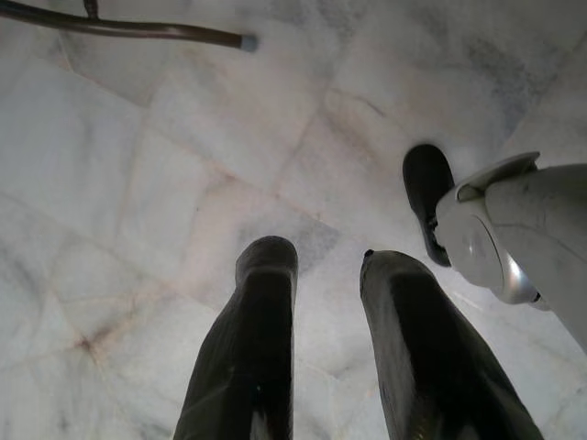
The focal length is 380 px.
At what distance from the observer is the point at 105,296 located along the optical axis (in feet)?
2.453

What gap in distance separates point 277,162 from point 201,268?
0.796 ft

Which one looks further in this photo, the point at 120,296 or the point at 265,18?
the point at 120,296

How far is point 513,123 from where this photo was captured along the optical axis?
569 mm

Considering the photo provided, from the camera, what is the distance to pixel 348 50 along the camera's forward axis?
1.940 ft

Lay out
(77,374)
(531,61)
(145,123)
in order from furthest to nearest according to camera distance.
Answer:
1. (77,374)
2. (145,123)
3. (531,61)

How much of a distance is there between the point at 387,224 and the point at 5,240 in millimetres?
785

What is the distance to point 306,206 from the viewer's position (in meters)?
0.641

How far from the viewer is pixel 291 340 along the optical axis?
0.224 feet

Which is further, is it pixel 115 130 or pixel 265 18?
pixel 115 130

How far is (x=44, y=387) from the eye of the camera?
2.696ft

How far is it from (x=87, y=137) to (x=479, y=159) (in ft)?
2.282

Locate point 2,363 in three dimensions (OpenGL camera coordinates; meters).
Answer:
(-0.665, -0.324, -0.835)

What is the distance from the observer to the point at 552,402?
62.3 cm

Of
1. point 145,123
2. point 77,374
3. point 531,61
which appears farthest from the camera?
point 77,374

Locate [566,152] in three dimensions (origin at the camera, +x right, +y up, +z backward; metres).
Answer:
(0.405, 0.101, -0.562)

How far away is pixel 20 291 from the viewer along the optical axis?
0.793 meters

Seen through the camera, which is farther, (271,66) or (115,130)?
(115,130)

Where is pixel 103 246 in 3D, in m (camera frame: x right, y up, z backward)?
(-0.383, -0.053, -0.730)

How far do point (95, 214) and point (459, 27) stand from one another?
714mm

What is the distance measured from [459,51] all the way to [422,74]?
0.063 meters

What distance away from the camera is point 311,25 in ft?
1.948

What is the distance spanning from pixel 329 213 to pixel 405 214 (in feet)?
0.411
